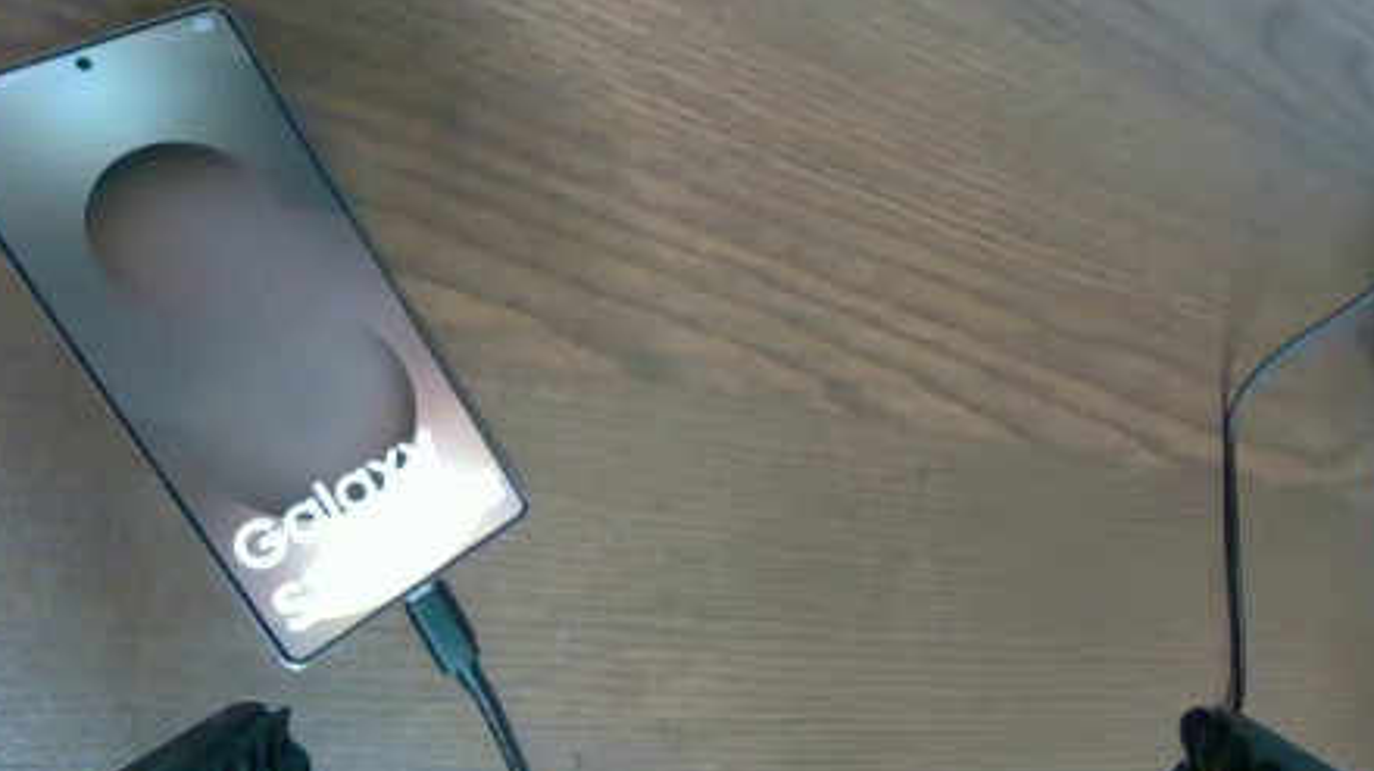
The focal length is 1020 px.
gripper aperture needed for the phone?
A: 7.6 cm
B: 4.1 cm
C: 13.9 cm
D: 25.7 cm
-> A
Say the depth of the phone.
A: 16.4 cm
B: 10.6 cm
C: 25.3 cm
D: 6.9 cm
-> C
